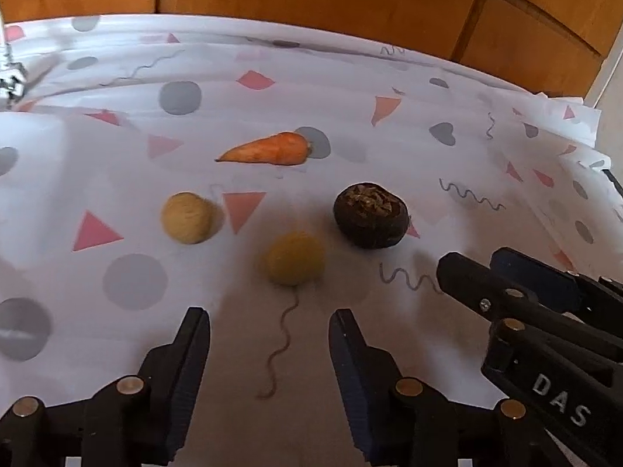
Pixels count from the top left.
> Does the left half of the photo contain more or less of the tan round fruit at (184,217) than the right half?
more
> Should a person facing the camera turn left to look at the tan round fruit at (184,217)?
no
